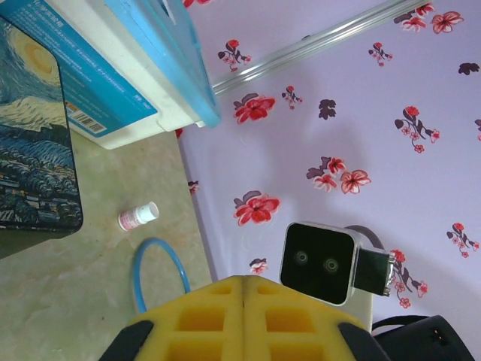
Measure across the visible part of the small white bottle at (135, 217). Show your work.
Actual span: about 5.8 cm
Endpoints: (119, 224), (157, 209)
Span in the image = sqrt((157 - 119)^2 + (224 - 209)^2) = 41 px
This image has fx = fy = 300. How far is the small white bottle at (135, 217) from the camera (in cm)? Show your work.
Distance from the camera = focal length * actual span / span in the image = 300 * 5.8 / 41 = 42.4 cm
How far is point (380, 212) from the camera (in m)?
0.667
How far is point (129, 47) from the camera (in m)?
0.287
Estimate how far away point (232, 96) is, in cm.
84.1
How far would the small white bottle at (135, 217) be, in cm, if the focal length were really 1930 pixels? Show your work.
Distance from the camera = focal length * actual span / span in the image = 1930 * 5.8 / 41 = 273.0 cm
